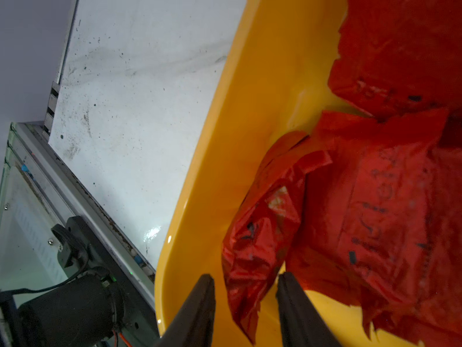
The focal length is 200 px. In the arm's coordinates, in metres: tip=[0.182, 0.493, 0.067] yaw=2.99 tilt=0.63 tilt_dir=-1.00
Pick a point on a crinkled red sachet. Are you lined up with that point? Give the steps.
Crinkled red sachet: pixel (259, 231)
Going straight down, the gripper lands at: (245, 283)
Offset right in the picture ≈ 0.008 m
Offset up in the picture ≈ 0.027 m
Picture right, in the arm's axes = (cos(yaw), sin(yaw)) = (cos(2.99), sin(2.99)) = (-0.989, 0.151)
Picture up, in the arm's axes = (-sin(yaw), cos(yaw)) = (-0.151, -0.989)
Move = offset right × picture right + offset up × picture up = 0.008 × (-0.989, 0.151) + 0.027 × (-0.151, -0.989) = (-0.012, -0.025) m
New position = tip + move = (0.182, 0.493) + (-0.012, -0.025) = (0.170, 0.468) m
Distance to move = √((-0.012)² + (-0.025)²) = 0.028 m
Lined up (within 0.02 m)? 0.028 ≥ 0.02, so no
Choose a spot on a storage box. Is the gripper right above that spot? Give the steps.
Storage box: pixel (240, 121)
Going straight down, the gripper lands at: (245, 283)
Offset right in the picture ≈ -0.002 m
Offset up in the picture ≈ 0.073 m
Picture right, in the arm's axes = (cos(yaw), sin(yaw)) = (cos(2.99), sin(2.99)) = (-0.989, 0.151)
Picture up, in the arm's axes = (-sin(yaw), cos(yaw)) = (-0.151, -0.989)
Move = offset right × picture right + offset up × picture up = -0.002 × (-0.989, 0.151) + 0.073 × (-0.151, -0.989) = (-0.009, -0.072) m
New position = tip + move = (0.182, 0.493) + (-0.009, -0.072) = (0.173, 0.421) m
Distance to move = √((-0.009)² + (-0.072)²) = 0.073 m
Lined up (within 0.02 m)? 0.073 ≥ 0.02, so no
